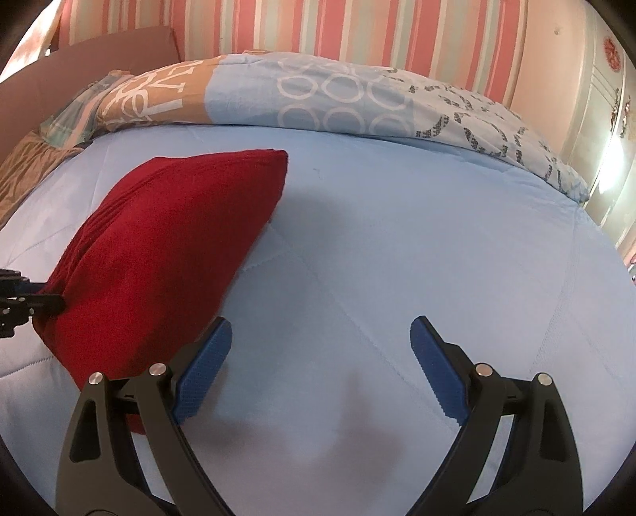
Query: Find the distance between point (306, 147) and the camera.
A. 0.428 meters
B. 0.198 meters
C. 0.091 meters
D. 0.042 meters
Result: A.
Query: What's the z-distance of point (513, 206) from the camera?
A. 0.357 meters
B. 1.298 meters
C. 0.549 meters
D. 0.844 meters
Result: A.
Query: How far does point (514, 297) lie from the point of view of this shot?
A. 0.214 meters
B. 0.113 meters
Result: A.
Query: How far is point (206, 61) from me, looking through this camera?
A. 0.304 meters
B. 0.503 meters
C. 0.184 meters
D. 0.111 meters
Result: B.
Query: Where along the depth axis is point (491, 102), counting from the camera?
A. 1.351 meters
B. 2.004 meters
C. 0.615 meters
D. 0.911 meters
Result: C.
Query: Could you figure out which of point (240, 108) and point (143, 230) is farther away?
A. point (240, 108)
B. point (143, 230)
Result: A.
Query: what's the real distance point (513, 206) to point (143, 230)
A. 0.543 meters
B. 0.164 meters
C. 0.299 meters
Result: A.
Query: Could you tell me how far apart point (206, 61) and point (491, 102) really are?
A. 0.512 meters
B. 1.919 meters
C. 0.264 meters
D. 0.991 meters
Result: D.
